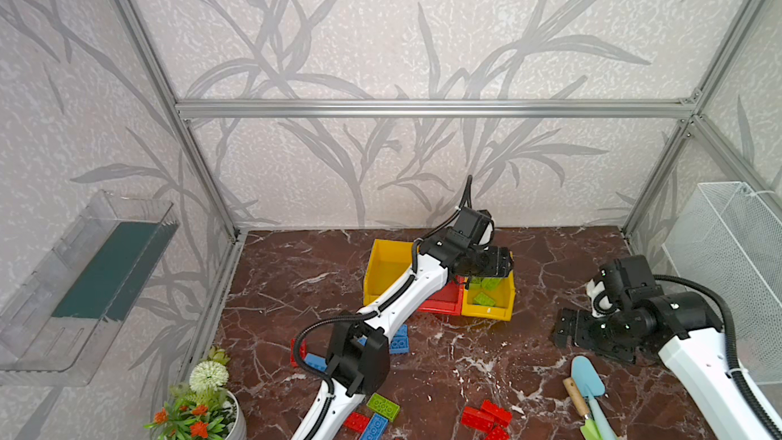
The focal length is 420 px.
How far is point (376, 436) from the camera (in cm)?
83.8
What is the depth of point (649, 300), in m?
0.53
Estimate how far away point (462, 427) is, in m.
0.87
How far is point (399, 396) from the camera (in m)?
0.91
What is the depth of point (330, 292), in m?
1.09
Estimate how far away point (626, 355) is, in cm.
68.2
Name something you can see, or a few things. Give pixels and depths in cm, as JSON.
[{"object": "green toy trowel", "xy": [590, 428], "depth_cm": 85.9}, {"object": "blue lego lower brick", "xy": [373, 432], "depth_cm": 84.5}]
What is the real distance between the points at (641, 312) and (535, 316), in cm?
51.9
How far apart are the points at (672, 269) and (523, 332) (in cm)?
34.9
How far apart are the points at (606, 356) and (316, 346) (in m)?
0.63
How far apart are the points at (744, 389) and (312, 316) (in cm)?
85.7
